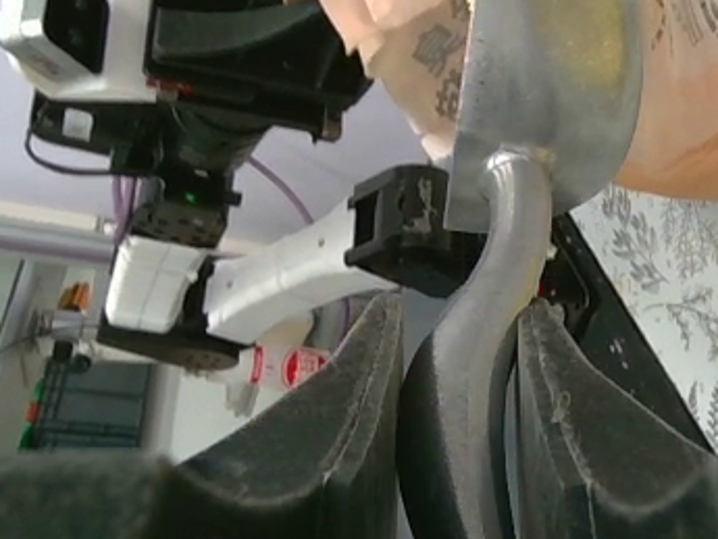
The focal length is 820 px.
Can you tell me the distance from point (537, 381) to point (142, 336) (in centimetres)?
64.9

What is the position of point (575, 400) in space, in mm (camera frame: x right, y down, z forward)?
(25, 15, 93)

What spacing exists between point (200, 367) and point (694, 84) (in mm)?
549

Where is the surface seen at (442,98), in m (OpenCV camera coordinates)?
(0.034, -0.070, 0.330)

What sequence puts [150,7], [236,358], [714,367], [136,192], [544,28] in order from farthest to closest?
[236,358]
[136,192]
[714,367]
[150,7]
[544,28]

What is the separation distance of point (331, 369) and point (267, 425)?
0.061ft

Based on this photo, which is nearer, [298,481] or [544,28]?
[298,481]

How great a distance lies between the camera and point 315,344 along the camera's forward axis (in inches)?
44.16

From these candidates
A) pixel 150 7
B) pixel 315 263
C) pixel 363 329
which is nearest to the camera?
pixel 363 329

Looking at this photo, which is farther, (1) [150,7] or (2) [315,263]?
(2) [315,263]

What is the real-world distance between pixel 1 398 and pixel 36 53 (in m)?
0.687

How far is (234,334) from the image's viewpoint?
28.75 inches

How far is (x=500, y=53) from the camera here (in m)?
0.159

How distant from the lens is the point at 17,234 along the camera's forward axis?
0.887 metres

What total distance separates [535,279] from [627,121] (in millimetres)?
48

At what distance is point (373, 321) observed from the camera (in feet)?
0.417

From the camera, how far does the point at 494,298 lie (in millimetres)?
134

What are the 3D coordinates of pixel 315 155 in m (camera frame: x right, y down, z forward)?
(-0.047, -0.128, 0.921)

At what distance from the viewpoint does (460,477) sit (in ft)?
0.364

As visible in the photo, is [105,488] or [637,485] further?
[637,485]

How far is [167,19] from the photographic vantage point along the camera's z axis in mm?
365

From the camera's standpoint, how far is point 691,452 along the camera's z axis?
7.8 centimetres

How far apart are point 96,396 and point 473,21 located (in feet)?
9.916
